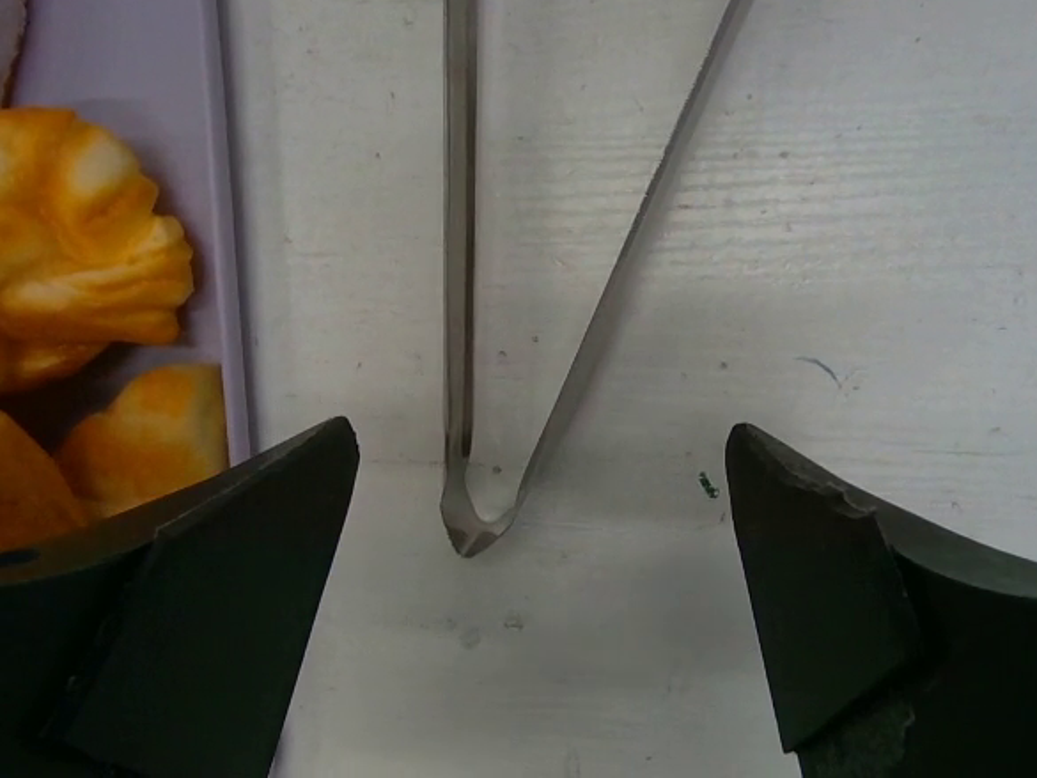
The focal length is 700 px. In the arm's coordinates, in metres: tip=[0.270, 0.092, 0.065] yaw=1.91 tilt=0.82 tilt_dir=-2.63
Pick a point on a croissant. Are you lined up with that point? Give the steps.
Croissant: pixel (96, 273)
Going straight down, the gripper lands at: (579, 406)
Offset right in the picture ≈ -0.128 m
Offset up in the picture ≈ 0.037 m
Picture right, in the arm's axes = (cos(yaw), sin(yaw)) = (cos(1.91), sin(1.91)) = (-0.333, 0.943)
Picture up, in the arm's axes = (-sin(yaw), cos(yaw)) = (-0.943, -0.333)
Move = offset right × picture right + offset up × picture up = -0.128 × (-0.333, 0.943) + 0.037 × (-0.943, -0.333) = (0.008, -0.133) m
New position = tip + move = (0.270, 0.092) + (0.008, -0.133) = (0.278, -0.041) m
Length of the move = √(0.008² + (-0.133)²) = 0.133 m
Lined up (within 0.02 m)? 0.133 ≥ 0.02, so no
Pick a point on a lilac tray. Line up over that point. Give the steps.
Lilac tray: pixel (124, 29)
Going straight down, the gripper lands at: (579, 406)
Offset right in the picture ≈ -0.139 m
Offset up in the picture ≈ 0.112 m
Picture right, in the arm's axes = (cos(yaw), sin(yaw)) = (cos(1.91), sin(1.91)) = (-0.333, 0.943)
Picture up, in the arm's axes = (-sin(yaw), cos(yaw)) = (-0.943, -0.333)
Move = offset right × picture right + offset up × picture up = -0.139 × (-0.333, 0.943) + 0.112 × (-0.943, -0.333) = (-0.059, -0.168) m
New position = tip + move = (0.270, 0.092) + (-0.059, -0.168) = (0.211, -0.076) m
Length of the move = √((-0.059)² + (-0.168)²) = 0.178 m
Already lined up (within 0.02 m)? 0.178 ≥ 0.02, so no
